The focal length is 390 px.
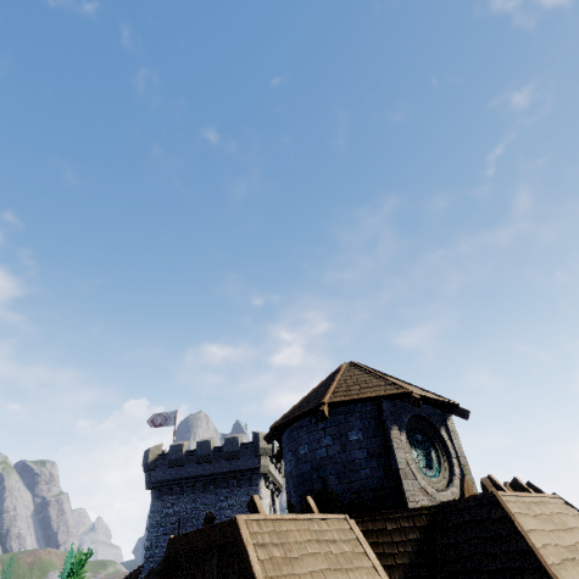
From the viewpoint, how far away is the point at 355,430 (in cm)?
1103

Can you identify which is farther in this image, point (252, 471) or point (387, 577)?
point (252, 471)

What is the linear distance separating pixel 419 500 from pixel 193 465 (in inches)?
1181

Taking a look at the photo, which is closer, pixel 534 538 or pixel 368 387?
pixel 534 538

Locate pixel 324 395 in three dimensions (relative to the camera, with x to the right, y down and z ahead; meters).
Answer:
(1.05, 3.43, 11.96)

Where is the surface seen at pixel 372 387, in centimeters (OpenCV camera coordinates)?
(250, 320, 1207)

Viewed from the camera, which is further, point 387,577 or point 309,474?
point 309,474

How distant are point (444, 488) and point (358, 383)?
354 cm

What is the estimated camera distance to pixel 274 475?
38387 millimetres

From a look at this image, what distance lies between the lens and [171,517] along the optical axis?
3391 centimetres

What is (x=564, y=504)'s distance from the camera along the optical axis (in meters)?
9.97

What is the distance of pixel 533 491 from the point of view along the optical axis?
32.4ft

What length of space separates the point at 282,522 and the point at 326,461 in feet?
9.40

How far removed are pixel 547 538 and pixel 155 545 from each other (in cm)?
3397

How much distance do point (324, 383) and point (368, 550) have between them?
5.66m

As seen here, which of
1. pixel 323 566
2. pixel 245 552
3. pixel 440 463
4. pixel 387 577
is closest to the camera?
pixel 245 552

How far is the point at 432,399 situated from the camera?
11.8 metres

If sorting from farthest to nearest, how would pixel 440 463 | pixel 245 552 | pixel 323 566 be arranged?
pixel 440 463 > pixel 323 566 > pixel 245 552

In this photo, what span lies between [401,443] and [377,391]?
1.44 meters

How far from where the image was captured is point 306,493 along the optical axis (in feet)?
36.3

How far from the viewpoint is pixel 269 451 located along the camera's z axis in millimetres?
35774

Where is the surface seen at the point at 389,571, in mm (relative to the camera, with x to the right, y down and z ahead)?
(2067, 6014, 8501)

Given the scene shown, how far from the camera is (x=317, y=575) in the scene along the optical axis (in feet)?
25.0
